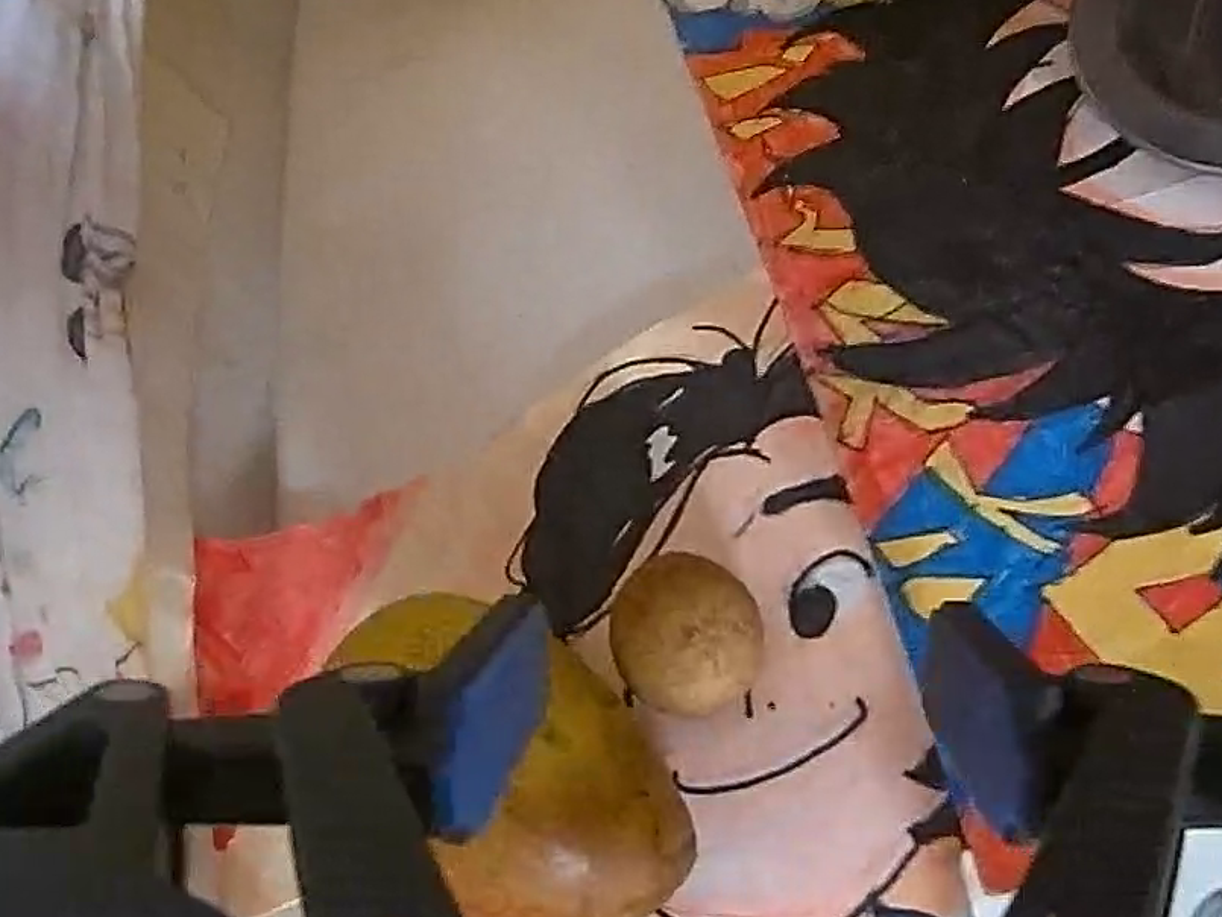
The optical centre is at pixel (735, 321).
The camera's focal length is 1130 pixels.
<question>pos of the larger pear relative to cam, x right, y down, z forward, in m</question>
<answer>(-0.026, 0.066, 0.156)</answer>
